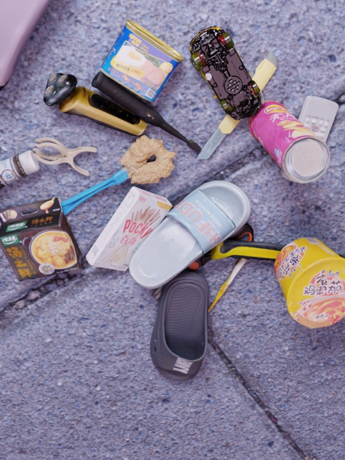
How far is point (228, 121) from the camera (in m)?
0.960
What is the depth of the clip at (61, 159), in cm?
96.0
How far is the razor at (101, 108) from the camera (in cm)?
92.3
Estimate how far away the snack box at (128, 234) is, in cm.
101.9
